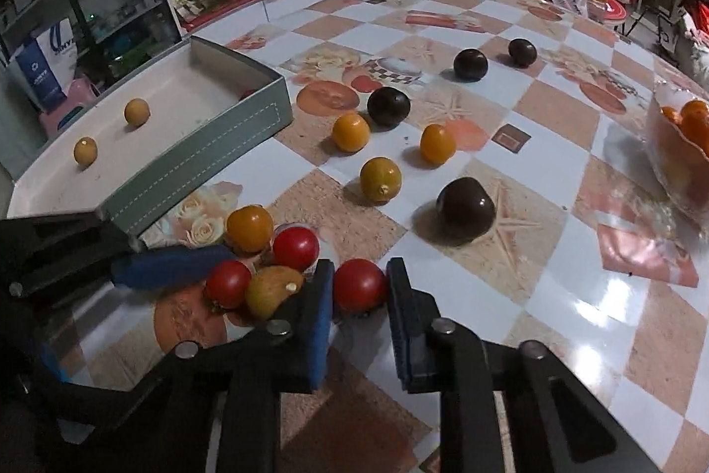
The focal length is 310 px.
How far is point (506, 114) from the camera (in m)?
0.189
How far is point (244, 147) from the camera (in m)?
0.183
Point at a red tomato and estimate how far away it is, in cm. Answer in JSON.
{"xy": [358, 282], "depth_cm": 10.9}
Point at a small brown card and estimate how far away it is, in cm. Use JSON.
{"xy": [507, 137], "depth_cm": 17.4}
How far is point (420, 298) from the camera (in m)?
0.094
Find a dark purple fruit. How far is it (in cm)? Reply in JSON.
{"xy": [468, 63], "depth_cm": 20.6}
